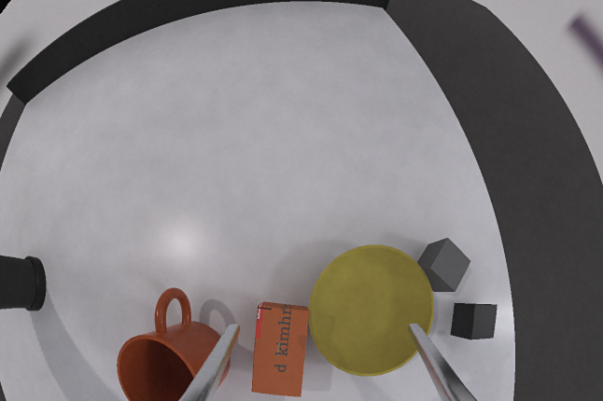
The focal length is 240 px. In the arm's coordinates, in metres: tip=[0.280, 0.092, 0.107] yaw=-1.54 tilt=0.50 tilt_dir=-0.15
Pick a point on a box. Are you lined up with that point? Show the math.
Box: at (279, 349)
Spot straight below the gripper: (312, 314)
Error right in the image ~ -0.030 m
Error up in the image ~ -0.028 m
Image right, in the arm's axes = (cos(yaw), sin(yaw)) = (cos(-1.54), sin(-1.54)) = (0.031, -1.000)
Image up, in the arm's axes = (-sin(yaw), cos(yaw)) = (1.000, 0.031)
Move = error right * image right + error up * image up = -0.030 * (0.031, -1.000) + (-0.028) * (1.000, 0.031) = (-0.029, 0.029) m
Goal = tip + move = (0.280, 0.092) + (-0.029, 0.029) = (0.251, 0.121) m
Distance to move = sqrt((-0.029)**2 + 0.029**2) = 0.041 m
Lined up (within 0.02 m)? 0.041 >= 0.02, so no
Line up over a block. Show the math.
Block: at (443, 265)
Spot straight below the gripper: (312, 314)
Error right in the image ~ 0.134 m
Error up in the image ~ 0.044 m
Image right, in the arm's axes = (cos(yaw), sin(yaw)) = (cos(-1.54), sin(-1.54)) = (0.031, -1.000)
Image up, in the arm's axes = (-sin(yaw), cos(yaw)) = (1.000, 0.031)
Move = error right * image right + error up * image up = 0.134 * (0.031, -1.000) + 0.044 * (1.000, 0.031) = (0.048, -0.133) m
Goal = tip + move = (0.280, 0.092) + (0.048, -0.133) = (0.328, -0.041) m
Distance to move = sqrt(0.048**2 + (-0.133)**2) = 0.141 m
Lined up to begin with (within 0.02 m)? 0.141 >= 0.02, so no
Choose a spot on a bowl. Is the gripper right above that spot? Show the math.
Bowl: at (370, 310)
Spot straight below the gripper: (312, 314)
Error right in the image ~ 0.063 m
Error up in the image ~ 0.000 m
Image right, in the arm's axes = (cos(yaw), sin(yaw)) = (cos(-1.54), sin(-1.54)) = (0.031, -1.000)
Image up, in the arm's axes = (-sin(yaw), cos(yaw)) = (1.000, 0.031)
Move = error right * image right + error up * image up = 0.063 * (0.031, -1.000) + 0.000 * (1.000, 0.031) = (0.002, -0.063) m
Goal = tip + move = (0.280, 0.092) + (0.002, -0.063) = (0.282, 0.029) m
Distance to move = sqrt(0.002**2 + (-0.063)**2) = 0.063 m
Lined up (within 0.02 m)? 0.063 >= 0.02, so no
